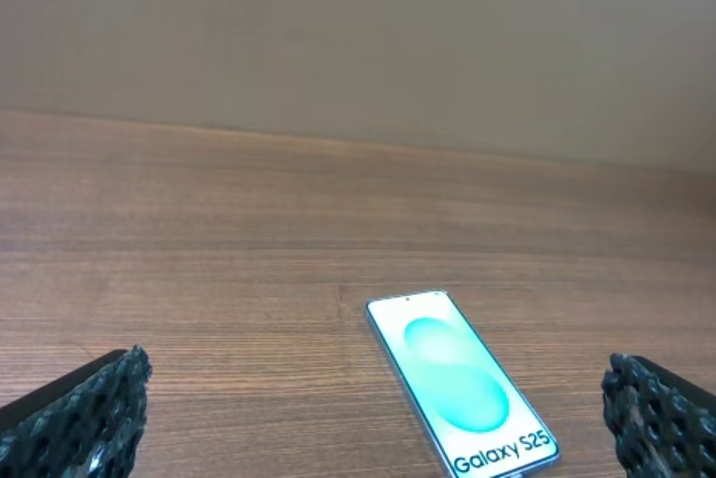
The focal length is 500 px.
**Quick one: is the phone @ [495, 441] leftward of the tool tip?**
No

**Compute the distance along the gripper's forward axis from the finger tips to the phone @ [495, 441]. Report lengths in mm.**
Around 122 mm

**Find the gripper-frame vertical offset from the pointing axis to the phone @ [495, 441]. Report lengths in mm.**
173 mm down

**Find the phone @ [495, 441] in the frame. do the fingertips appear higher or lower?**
Higher

